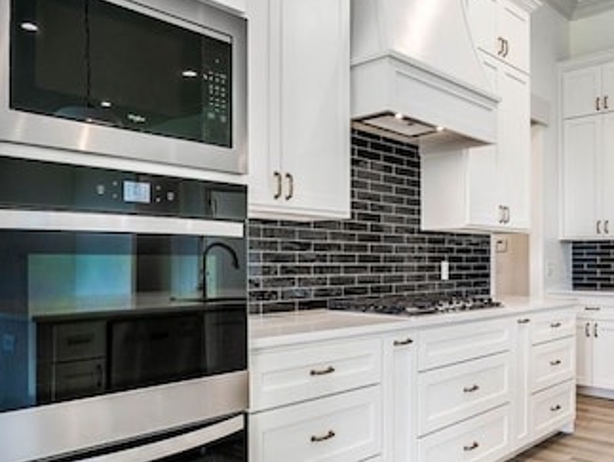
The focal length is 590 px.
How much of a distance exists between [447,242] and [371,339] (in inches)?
69.9

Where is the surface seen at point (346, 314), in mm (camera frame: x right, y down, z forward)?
(175, 372, 2636)

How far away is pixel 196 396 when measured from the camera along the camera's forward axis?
5.24ft

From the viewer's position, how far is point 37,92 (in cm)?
130

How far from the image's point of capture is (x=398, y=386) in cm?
238

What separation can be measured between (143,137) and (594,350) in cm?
433

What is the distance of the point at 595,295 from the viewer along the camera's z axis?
185 inches

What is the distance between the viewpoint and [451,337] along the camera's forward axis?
268 cm

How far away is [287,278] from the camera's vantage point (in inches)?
108

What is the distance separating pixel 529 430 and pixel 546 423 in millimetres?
253

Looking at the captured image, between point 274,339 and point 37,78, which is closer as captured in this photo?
point 37,78

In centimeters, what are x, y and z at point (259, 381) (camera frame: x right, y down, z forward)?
(-15, 47, 184)

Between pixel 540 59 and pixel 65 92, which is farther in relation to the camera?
pixel 540 59

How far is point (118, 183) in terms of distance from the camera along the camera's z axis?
1.43 meters

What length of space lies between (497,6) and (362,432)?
8.83 ft

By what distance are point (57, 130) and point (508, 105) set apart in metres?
3.06

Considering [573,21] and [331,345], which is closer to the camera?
[331,345]

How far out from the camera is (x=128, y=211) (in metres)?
1.45

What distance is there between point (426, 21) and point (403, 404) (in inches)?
68.9

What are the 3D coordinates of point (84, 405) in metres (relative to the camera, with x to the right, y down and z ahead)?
(-0.51, 0.40, 1.35)

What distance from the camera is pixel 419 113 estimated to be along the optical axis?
270 centimetres

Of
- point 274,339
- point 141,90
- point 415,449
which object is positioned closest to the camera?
point 141,90

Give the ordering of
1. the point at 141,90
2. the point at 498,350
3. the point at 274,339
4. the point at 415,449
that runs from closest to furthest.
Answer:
the point at 141,90 < the point at 274,339 < the point at 415,449 < the point at 498,350
